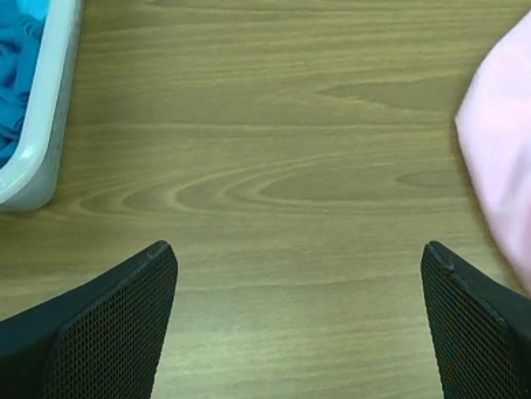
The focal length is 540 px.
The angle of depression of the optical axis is 69 deg.
